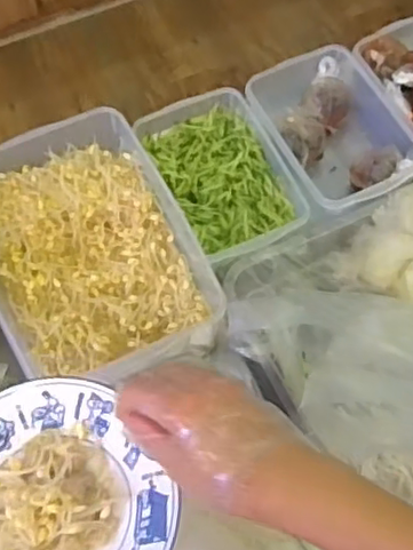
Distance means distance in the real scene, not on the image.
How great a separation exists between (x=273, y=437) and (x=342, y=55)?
65.1cm

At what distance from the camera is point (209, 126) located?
903 mm

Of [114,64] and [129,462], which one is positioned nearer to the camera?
[129,462]

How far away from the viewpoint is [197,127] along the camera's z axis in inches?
35.57

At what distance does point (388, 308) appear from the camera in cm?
76.0

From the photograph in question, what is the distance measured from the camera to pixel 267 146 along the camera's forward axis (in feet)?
2.896

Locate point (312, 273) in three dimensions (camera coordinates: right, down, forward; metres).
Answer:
(0.126, -0.001, 0.836)

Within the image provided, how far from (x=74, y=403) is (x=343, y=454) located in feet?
1.050

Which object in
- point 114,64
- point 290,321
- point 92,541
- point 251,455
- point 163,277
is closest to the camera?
point 251,455

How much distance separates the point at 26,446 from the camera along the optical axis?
584 millimetres

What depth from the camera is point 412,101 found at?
89.5 centimetres

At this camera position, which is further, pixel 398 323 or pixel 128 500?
pixel 398 323

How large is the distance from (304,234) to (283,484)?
0.450 m

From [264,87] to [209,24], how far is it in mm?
1346

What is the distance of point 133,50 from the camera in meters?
2.147

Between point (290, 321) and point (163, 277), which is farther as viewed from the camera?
point (163, 277)

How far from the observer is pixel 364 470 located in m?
0.761

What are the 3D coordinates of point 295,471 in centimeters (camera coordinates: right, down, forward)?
(5.6, 12.2, 43.4)

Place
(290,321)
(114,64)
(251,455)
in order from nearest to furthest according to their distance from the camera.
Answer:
(251,455)
(290,321)
(114,64)

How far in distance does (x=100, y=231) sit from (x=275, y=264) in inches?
8.31

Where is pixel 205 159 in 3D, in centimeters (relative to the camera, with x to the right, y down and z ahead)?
(-0.1, -14.2, 88.5)

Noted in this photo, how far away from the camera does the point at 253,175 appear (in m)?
0.881

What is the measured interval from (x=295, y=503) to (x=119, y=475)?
0.191 m
